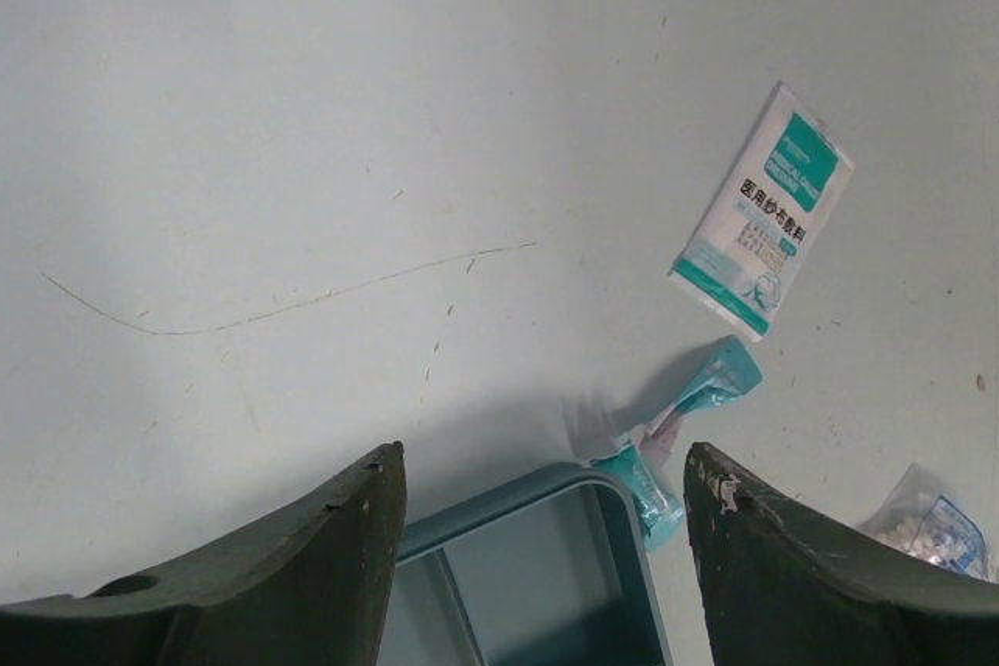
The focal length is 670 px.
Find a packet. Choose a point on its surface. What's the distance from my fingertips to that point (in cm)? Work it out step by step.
Where the fingertips would meet: pixel (541, 460), depth ≈ 14.9 cm
Packet: pixel (766, 217), depth ≈ 30.8 cm
Ahead = object depth - fingertip depth = 30.8 - 14.9 = 15.9 cm
Right of the fingertips ≈ 10.2 cm
Down from the fingertips ≈ -9.1 cm
Straight-line distance = √(ahead² + right² + down²) = √(15.9² + 10.2² + (-9.1)²) = 21.0 cm
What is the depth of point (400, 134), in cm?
24.3
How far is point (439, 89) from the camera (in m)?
0.245
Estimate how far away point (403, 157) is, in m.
0.245
